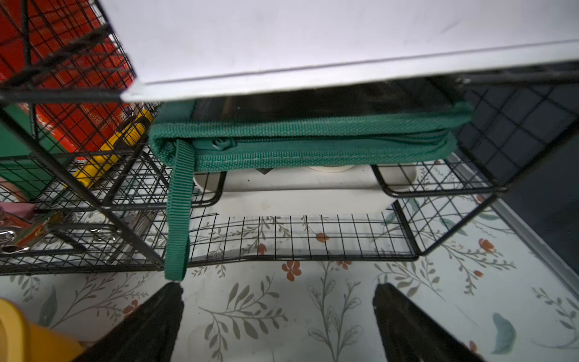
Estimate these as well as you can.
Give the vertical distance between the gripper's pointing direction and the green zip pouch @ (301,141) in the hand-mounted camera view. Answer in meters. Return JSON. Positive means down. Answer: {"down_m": -0.052}
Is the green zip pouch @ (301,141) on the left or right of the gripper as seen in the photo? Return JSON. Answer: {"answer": "right"}
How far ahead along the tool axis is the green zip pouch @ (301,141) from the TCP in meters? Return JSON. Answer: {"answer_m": 0.053}
